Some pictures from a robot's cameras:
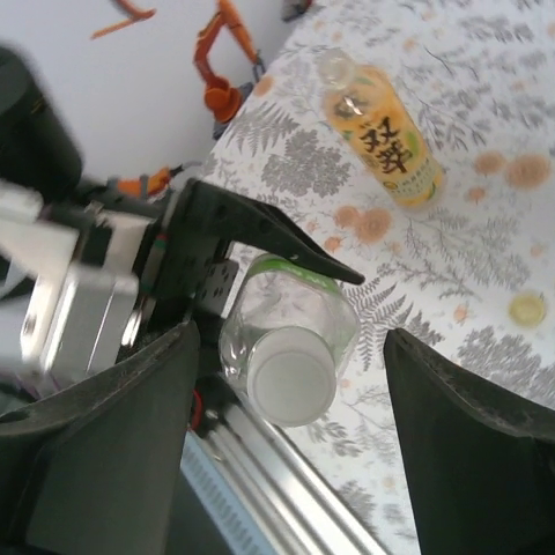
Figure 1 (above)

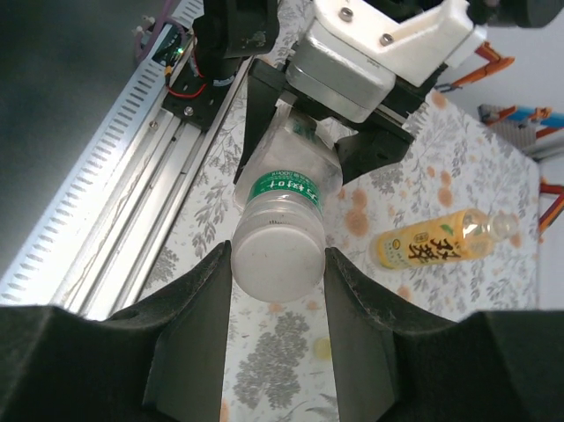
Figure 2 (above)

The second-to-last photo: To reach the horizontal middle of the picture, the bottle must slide left.
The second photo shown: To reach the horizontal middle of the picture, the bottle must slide left.
